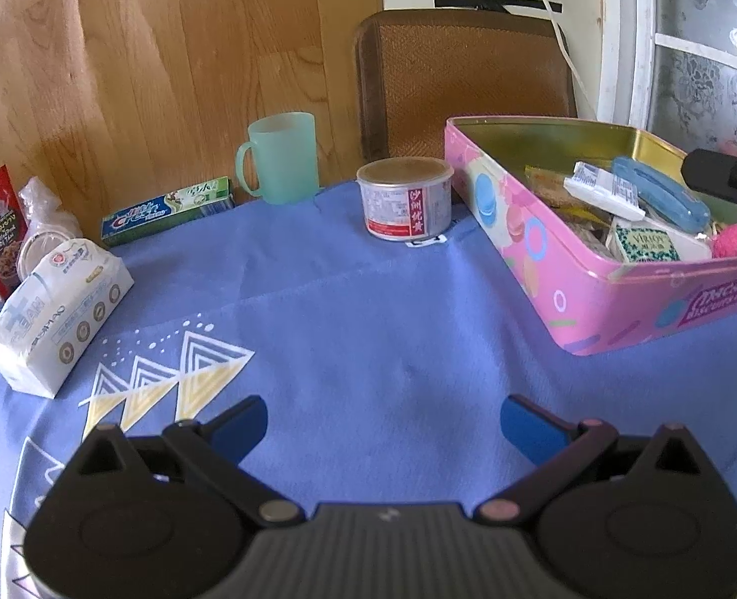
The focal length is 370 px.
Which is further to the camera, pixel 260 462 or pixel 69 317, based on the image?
pixel 69 317

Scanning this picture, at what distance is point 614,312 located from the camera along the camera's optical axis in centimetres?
17.4

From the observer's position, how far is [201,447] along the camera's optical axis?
0.256 feet

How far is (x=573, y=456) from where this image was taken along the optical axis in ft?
0.23

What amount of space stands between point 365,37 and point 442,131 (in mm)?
173

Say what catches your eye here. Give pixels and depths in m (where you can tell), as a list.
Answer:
- pink tin box (575,288): 0.181 m
- green mug (280,158): 0.397 m
- white soft tissue pack (54,314)
- toothpaste box (167,211): 0.422 m
- small lidded tub (405,201): 0.295 m

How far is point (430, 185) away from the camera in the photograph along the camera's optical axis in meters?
0.29

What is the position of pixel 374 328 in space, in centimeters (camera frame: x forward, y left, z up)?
(23.8, -0.3, -1.8)

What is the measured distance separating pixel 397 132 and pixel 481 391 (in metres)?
0.40

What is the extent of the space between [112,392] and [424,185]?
0.938ft

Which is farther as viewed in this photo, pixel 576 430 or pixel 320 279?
pixel 320 279

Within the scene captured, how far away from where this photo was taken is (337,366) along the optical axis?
0.22 m

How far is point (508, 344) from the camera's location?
0.21m

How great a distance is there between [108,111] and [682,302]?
0.66 metres

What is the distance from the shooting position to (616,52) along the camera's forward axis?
1.438 feet

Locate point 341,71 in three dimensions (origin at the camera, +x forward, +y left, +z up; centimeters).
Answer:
(43.8, 4.0, 31.0)

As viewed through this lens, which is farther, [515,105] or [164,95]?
[515,105]

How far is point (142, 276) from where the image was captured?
1.101 ft
